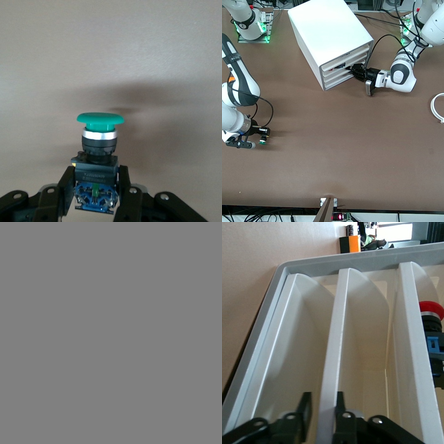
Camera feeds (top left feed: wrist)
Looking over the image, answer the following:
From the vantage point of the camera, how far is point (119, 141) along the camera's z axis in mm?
232

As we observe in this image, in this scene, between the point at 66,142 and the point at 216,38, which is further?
the point at 66,142

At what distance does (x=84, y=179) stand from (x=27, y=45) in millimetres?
188

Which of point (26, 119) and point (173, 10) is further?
point (26, 119)

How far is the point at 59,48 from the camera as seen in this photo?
22.5 cm

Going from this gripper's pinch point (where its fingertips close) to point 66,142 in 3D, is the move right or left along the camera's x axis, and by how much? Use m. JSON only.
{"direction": "left", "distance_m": 0.049}

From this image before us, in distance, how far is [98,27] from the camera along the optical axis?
212 millimetres

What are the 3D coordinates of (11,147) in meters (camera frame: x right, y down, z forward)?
(-0.147, 0.054, 0.262)

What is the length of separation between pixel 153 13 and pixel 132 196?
0.19 m

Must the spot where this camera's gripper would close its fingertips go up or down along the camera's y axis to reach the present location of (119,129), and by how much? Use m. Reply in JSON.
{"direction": "up", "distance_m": 0.037}

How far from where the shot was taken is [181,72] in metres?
0.20

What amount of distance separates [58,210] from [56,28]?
203 millimetres

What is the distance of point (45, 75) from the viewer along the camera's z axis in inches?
9.21

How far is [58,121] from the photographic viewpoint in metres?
0.24

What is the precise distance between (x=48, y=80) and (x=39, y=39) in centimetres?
5.3

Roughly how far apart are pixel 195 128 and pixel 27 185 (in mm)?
252

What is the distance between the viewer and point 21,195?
0.11 metres

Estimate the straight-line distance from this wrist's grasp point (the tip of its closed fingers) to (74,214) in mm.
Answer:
144

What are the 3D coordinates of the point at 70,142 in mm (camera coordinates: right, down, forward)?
(-55, 43, 245)

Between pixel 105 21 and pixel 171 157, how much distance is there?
0.18 m

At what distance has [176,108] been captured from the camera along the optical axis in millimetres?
213

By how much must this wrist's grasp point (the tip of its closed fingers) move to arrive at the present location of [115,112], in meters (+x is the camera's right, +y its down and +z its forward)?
(0.017, -0.058, 0.063)

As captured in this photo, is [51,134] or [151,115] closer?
[151,115]

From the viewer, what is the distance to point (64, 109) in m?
0.24

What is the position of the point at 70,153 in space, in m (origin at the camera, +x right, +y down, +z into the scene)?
(-0.055, 0.059, 0.247)
